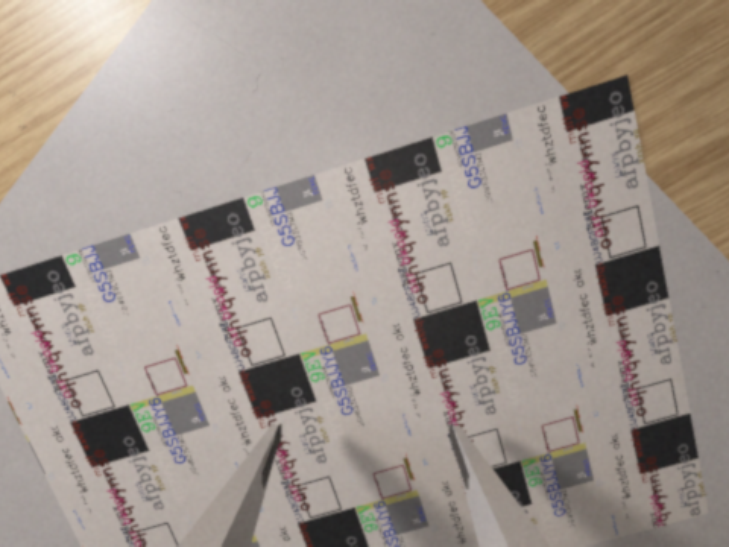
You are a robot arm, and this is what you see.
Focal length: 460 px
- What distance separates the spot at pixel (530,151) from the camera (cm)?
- roughly 19.0cm
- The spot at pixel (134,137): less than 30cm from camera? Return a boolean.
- true
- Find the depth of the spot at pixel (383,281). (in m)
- roughly 0.201m
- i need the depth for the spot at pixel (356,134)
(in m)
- roughly 0.189m
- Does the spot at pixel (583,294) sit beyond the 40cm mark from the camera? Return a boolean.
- false
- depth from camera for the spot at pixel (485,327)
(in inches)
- roughly 8.1in
